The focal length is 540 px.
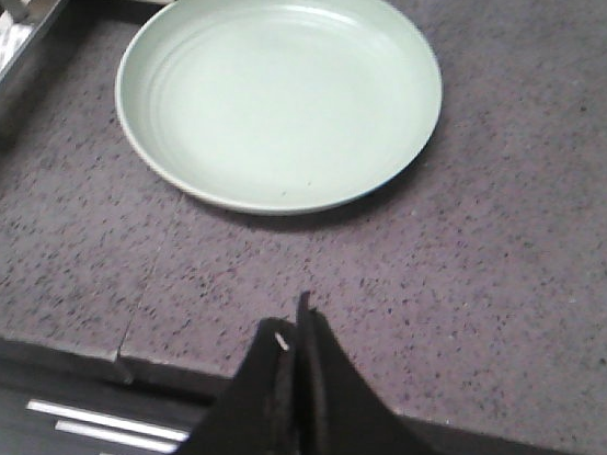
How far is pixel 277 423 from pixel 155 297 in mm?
218

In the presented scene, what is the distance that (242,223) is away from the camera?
0.308 m

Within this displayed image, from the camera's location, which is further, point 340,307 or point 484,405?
point 340,307

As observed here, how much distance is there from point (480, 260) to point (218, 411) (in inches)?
9.80

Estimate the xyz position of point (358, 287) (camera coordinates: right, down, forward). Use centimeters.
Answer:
(2.9, 3.2, 29.0)

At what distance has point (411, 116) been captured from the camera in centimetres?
33.9

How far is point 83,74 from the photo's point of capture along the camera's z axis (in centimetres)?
36.5

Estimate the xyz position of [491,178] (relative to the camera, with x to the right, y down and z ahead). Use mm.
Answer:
(114, -30, 334)

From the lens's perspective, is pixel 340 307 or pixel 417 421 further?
pixel 340 307

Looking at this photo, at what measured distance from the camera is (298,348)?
9.8 cm

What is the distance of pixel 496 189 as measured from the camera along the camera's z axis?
1.080ft

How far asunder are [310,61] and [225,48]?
0.201 feet

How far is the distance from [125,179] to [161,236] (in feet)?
0.157

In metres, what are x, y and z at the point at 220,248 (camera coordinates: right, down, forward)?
(-0.046, 0.012, 0.299)

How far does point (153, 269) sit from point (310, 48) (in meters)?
0.195

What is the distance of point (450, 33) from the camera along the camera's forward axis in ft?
1.327

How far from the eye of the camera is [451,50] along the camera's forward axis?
394 millimetres

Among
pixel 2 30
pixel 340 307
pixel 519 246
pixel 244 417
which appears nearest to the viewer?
pixel 244 417

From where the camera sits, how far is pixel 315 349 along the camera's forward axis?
0.316 feet

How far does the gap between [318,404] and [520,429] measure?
211mm

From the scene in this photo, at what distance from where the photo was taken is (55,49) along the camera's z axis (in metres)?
0.376

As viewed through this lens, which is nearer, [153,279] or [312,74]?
[153,279]

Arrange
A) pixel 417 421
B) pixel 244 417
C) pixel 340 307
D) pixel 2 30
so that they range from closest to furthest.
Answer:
pixel 244 417 < pixel 417 421 < pixel 340 307 < pixel 2 30
